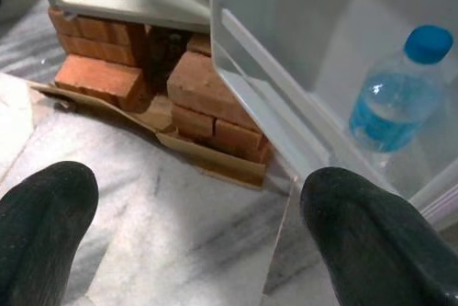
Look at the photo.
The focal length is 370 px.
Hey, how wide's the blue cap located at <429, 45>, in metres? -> 0.030 m
